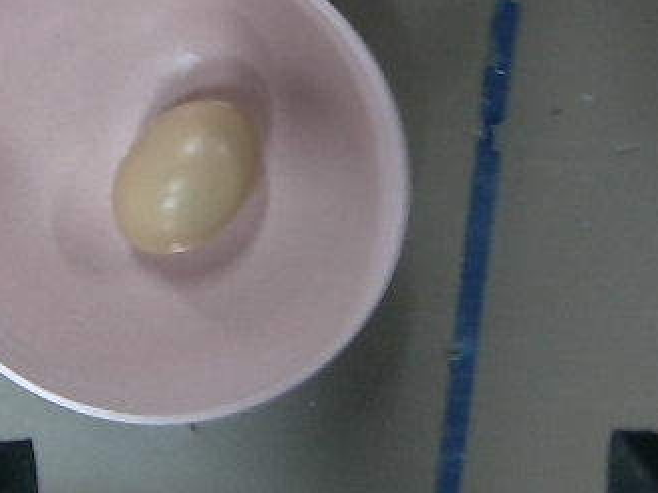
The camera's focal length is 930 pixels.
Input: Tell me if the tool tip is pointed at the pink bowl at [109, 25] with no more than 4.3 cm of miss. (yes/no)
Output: no
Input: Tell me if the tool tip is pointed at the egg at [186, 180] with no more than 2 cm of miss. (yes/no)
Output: no
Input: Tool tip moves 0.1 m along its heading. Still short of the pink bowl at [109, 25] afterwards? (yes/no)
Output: yes
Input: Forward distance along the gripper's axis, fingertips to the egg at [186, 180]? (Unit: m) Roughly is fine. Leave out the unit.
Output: 0.14
